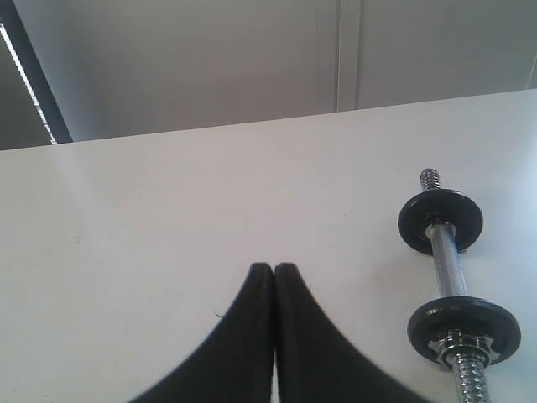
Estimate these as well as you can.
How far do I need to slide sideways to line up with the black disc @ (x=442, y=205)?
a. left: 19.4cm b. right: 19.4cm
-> b. right: 19.4cm
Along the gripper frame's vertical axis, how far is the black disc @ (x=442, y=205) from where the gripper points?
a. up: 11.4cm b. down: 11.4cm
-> b. down: 11.4cm
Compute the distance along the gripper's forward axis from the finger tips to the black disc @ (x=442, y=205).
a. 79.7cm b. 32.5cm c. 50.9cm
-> b. 32.5cm
